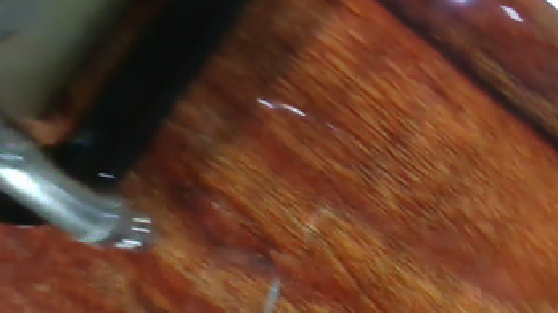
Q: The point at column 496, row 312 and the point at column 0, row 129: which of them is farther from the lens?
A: The point at column 496, row 312.
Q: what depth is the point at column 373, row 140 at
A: About 41.2 cm.
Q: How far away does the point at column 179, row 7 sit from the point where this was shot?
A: About 39.0 cm.
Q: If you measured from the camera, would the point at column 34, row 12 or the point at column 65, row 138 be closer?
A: The point at column 34, row 12.
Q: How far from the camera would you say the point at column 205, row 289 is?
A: About 41.7 cm.
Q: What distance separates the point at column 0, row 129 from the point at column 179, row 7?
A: About 15.4 cm.
